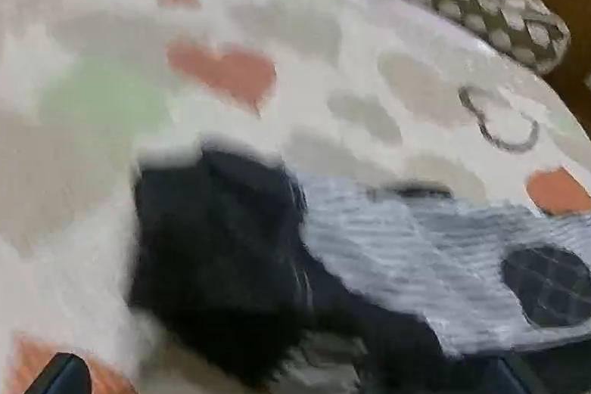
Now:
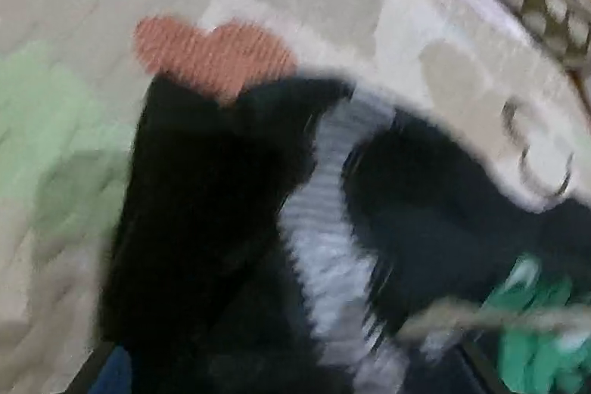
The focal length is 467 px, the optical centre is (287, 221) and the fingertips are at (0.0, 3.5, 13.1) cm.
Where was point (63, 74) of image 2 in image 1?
[125, 71]
